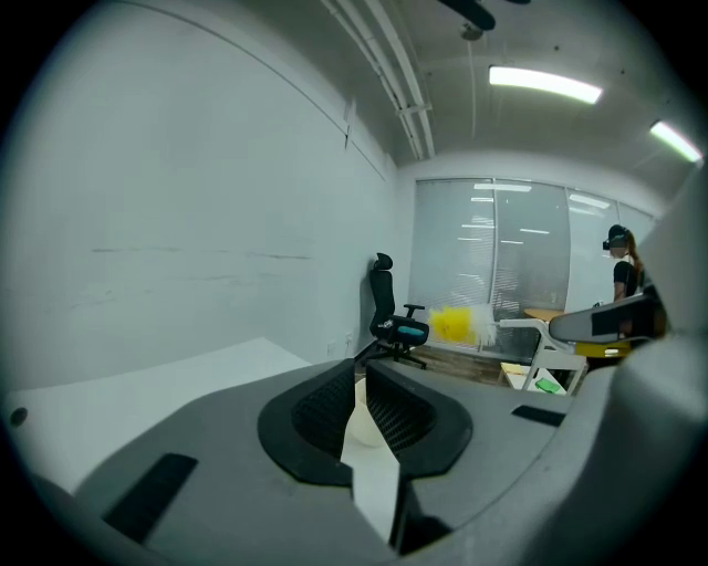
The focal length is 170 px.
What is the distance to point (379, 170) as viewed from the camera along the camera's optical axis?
175.9 centimetres

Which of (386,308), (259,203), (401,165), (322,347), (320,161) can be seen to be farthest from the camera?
(401,165)

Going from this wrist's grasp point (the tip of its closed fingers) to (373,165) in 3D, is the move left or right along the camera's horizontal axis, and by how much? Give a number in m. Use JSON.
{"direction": "right", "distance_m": 0.160}

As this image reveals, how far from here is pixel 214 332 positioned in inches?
21.83

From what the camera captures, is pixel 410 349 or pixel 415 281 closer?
pixel 410 349

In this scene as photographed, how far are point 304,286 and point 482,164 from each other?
273.8 cm

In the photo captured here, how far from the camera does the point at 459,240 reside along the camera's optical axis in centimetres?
200.6

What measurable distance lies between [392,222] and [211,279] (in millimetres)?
2192

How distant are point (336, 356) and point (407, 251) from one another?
5.480 feet

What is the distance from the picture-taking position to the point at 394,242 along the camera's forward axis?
2.368 m

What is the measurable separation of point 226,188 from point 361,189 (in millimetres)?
1177

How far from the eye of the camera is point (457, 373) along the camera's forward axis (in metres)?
1.555

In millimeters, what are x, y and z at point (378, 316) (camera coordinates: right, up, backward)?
(215, -368, -1684)

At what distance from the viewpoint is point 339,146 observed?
1092 mm

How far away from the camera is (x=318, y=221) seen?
1.036 m

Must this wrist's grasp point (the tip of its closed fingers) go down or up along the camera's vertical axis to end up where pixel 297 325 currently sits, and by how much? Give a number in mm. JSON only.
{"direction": "down", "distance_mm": 222}

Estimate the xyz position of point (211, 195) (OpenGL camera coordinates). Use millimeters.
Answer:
(-568, 335, -486)

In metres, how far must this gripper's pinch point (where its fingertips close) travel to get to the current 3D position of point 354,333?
1.624

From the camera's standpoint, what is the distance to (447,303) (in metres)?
2.122

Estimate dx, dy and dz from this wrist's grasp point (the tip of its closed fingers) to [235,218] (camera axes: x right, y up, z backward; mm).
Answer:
(-528, 319, -482)

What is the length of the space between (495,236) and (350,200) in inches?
74.62

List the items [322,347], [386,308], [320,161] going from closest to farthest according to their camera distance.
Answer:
[320,161] < [322,347] < [386,308]

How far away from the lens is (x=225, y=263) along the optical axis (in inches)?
22.99

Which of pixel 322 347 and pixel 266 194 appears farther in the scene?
pixel 322 347

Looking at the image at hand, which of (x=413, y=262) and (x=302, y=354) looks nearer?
(x=302, y=354)

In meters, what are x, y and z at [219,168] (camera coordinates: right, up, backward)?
(-0.556, 0.453, -0.482)

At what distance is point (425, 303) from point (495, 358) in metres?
1.286
